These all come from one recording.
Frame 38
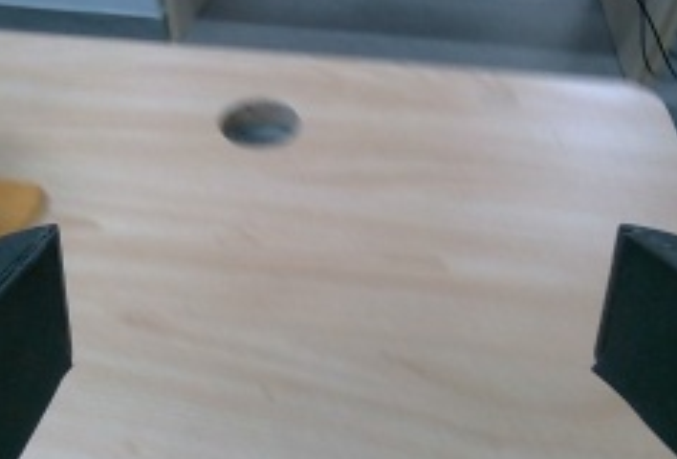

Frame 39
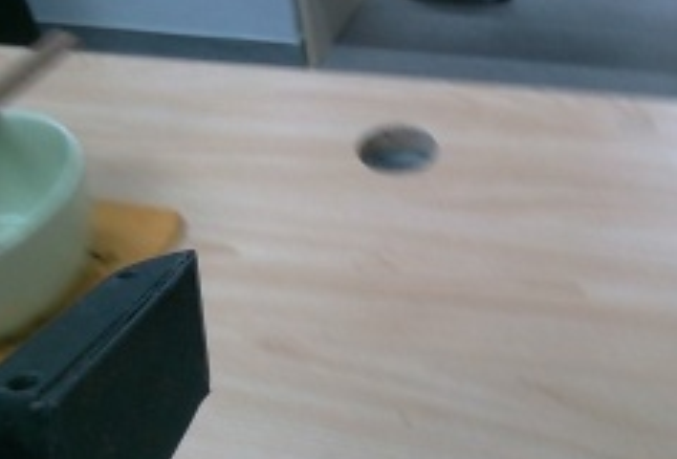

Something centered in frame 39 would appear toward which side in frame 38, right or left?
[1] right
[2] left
2
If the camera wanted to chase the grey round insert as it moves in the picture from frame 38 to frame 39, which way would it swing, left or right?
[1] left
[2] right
2
